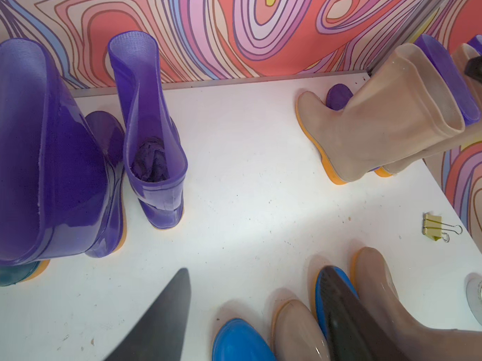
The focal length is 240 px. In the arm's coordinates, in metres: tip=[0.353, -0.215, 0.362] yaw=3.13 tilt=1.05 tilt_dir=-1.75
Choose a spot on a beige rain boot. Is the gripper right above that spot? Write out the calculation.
Beige rain boot: at (400, 114)
Where the gripper would land: (193, 300)
Gap right in the image: about 0.272 m
Gap up in the image: about 0.232 m
Image right, in the arm's axes = (cos(yaw), sin(yaw)) = (cos(3.13), sin(3.13)) = (-1.000, 0.012)
Image up, in the arm's axes = (-sin(yaw), cos(yaw)) = (-0.012, -1.000)
Move = gap right * image right + gap up * image up = 0.272 * (-1.000, 0.012) + 0.232 * (-0.012, -1.000) = (-0.275, -0.229) m
New position = tip + move = (0.353, -0.215) + (-0.275, -0.229) = (0.078, -0.444) m
Length of the move = sqrt((-0.275)^2 + (-0.229)^2) = 0.358 m
Lined up (within 0.02 m)? 0.358 >= 0.02, so no
